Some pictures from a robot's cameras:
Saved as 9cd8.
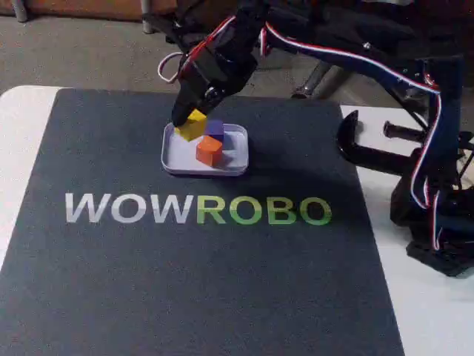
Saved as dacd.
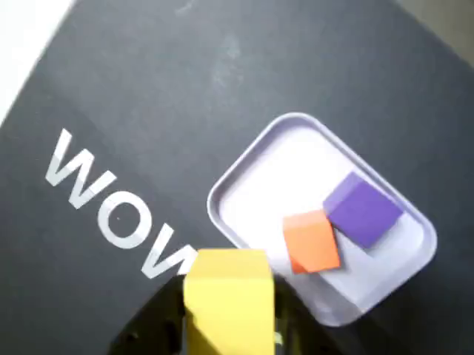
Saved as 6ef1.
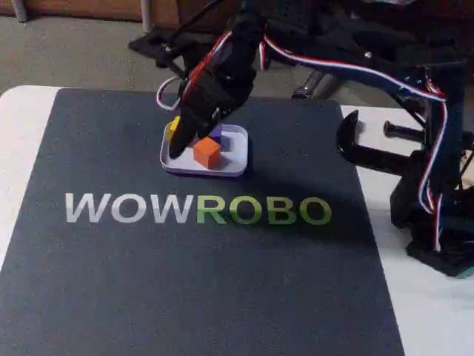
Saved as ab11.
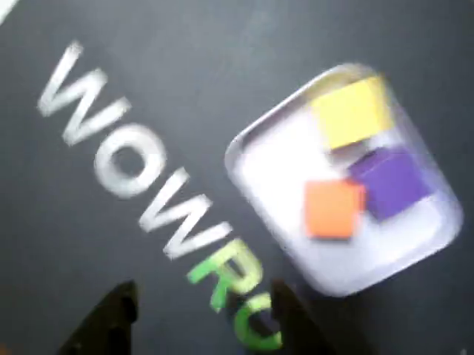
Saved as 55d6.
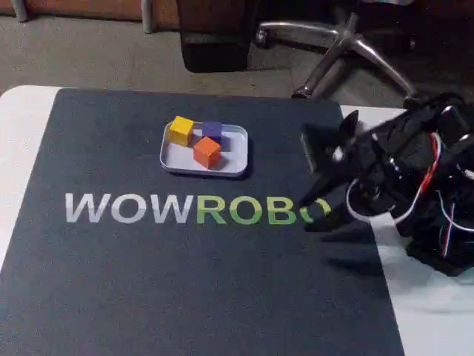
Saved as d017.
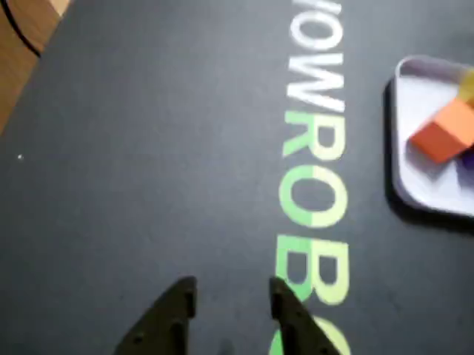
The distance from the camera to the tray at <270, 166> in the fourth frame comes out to 6 in.
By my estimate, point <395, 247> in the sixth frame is 6 in from the camera.
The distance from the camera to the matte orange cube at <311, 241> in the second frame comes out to 5 in.
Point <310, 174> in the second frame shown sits 6 in from the camera.
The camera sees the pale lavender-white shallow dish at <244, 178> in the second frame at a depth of 6 in.
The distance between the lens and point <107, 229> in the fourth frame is 7 in.
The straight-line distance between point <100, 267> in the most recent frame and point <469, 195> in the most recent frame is 9 in.
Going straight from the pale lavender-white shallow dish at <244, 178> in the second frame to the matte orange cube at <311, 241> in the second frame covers 2 in.
